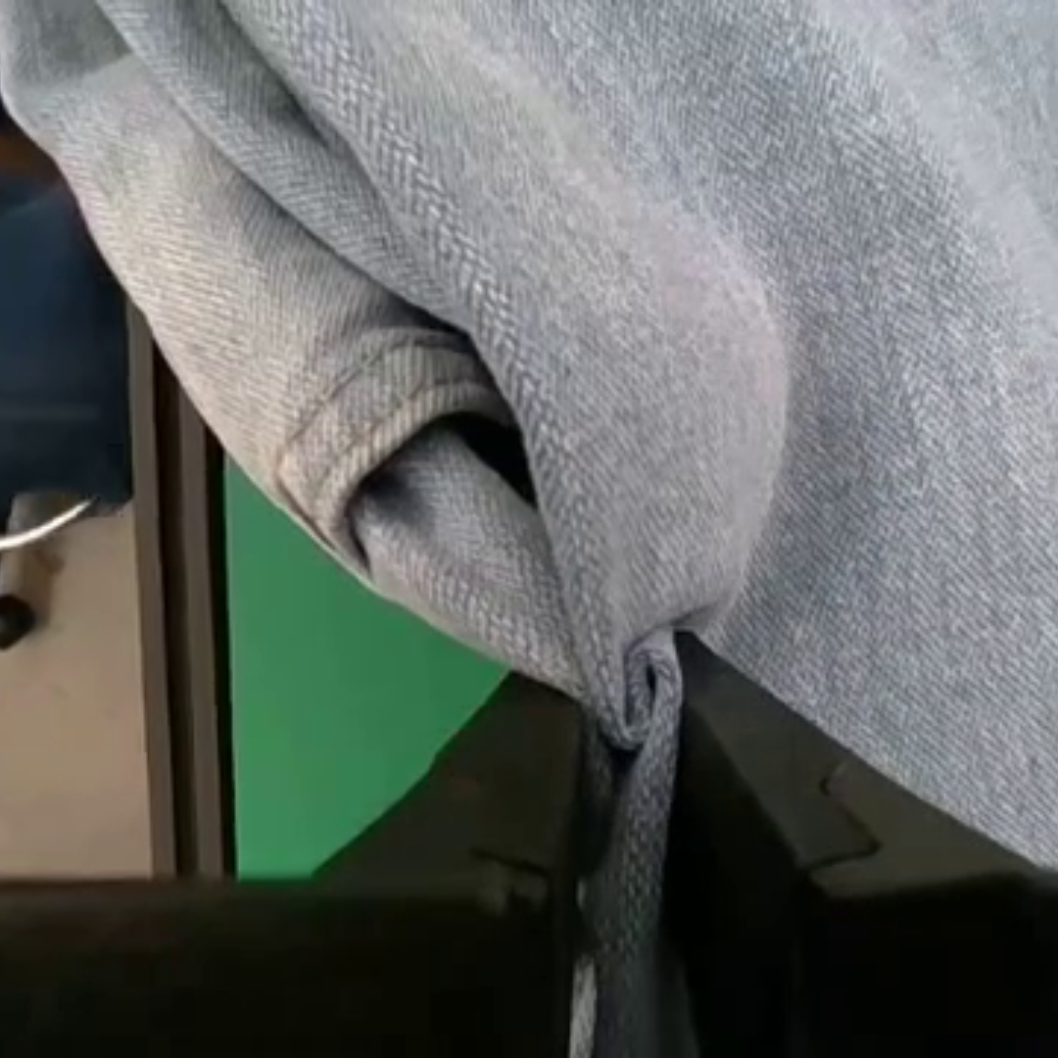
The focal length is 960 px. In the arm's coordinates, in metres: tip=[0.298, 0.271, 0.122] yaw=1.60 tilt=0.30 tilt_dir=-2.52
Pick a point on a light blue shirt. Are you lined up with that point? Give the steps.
Light blue shirt: at (595, 662)
Going straight down, the gripper lands at: (649, 565)
Offset right in the image ≈ 0.000 m
Offset up in the image ≈ 0.008 m, ignoring height (the point only appears below the landing spot because of the viewpoint)
Image right, in the arm's axes = (cos(yaw), sin(yaw)) = (cos(1.60), sin(1.60)) = (-0.029, 1.000)
Image up, in the arm's axes = (-sin(yaw), cos(yaw)) = (-1.000, -0.029)
Move = offset right × image right + offset up × image up = 0.000 × (-0.029, 1.000) + 0.008 × (-1.000, -0.029) = (-0.008, 0.000) m
Target = tip + move = (0.298, 0.271) + (-0.008, 0.000) = (0.290, 0.271) m
Length of the move = √((-0.008)² + 0.000²) = 0.008 m
Lined up (within 0.02 m)? 0.008 < 0.02, so yes
